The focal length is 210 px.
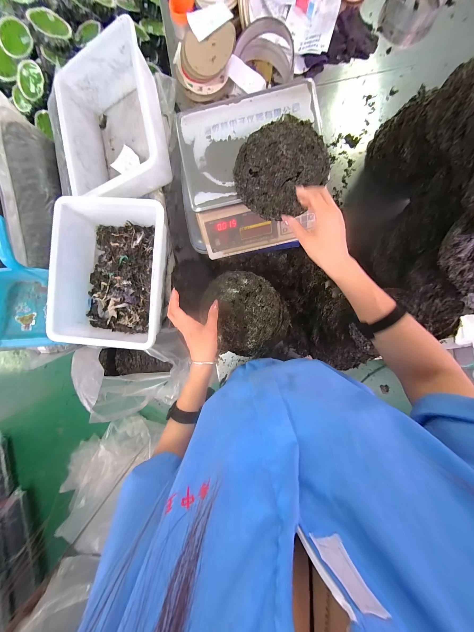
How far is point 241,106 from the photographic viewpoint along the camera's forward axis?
46.9cm

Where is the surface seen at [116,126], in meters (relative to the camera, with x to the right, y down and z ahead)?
(-0.356, -0.558, 0.616)

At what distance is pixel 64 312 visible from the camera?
1.735 ft

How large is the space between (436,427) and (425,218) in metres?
0.518

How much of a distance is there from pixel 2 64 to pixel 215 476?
192.2 centimetres

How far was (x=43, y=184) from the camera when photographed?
26.63 inches

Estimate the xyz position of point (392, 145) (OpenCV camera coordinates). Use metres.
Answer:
(0.440, -0.482, 0.590)

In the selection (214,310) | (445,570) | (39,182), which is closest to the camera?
(445,570)

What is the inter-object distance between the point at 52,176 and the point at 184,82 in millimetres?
493

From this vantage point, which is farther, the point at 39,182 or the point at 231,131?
the point at 39,182

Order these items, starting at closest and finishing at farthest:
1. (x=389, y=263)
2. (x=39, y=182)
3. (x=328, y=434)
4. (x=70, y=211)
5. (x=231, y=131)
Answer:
(x=328, y=434), (x=231, y=131), (x=70, y=211), (x=389, y=263), (x=39, y=182)

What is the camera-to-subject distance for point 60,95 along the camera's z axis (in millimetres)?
547

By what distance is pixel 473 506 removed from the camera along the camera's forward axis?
162 millimetres

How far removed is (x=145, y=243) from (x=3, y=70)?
4.563 ft

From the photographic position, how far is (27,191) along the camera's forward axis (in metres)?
0.611

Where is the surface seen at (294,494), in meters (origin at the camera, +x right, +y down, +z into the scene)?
(0.050, 0.157, 0.183)

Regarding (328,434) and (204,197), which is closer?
(328,434)

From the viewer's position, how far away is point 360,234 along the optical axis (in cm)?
82.0

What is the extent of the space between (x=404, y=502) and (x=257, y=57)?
1.124 meters

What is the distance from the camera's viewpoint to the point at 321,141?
0.439 metres

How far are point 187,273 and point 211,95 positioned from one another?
537mm

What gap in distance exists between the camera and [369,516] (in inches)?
6.28

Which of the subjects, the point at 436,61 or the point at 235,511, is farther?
the point at 436,61
